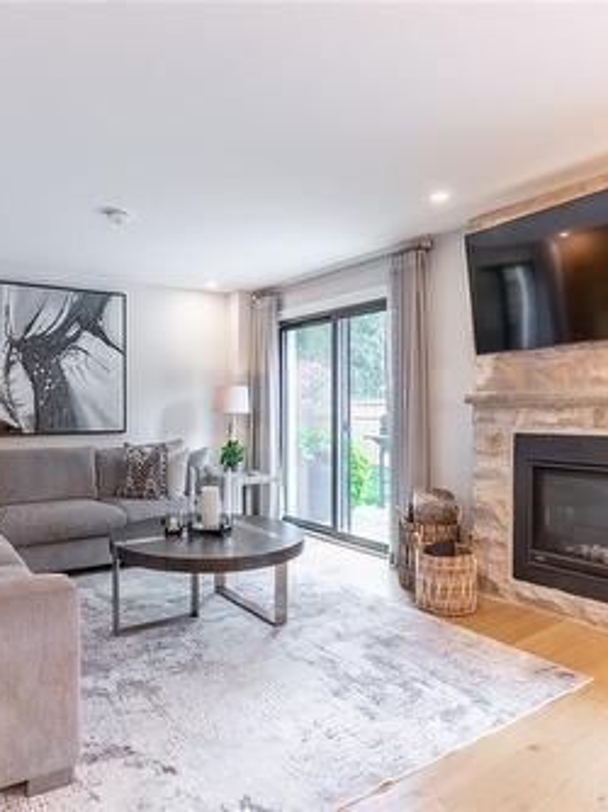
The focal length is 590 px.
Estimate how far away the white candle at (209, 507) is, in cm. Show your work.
Edge pixels: (210, 485), (210, 529)
Physical size ~ 24.0 cm
Apparent size = 529 - 485 = 44 px
Depth = focal length * physical size / apparent size = 590 * 24.0 / 44 = 321.8 cm
